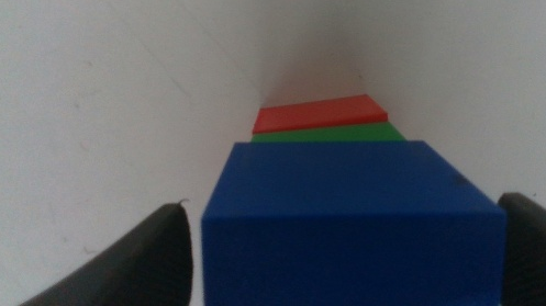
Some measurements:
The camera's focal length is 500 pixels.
1. Say the depth of the blue cube. Answer in mm. Number only.
98
2. Figure out if the end effector must move up or down in its own image frame to point at the blue cube.
up
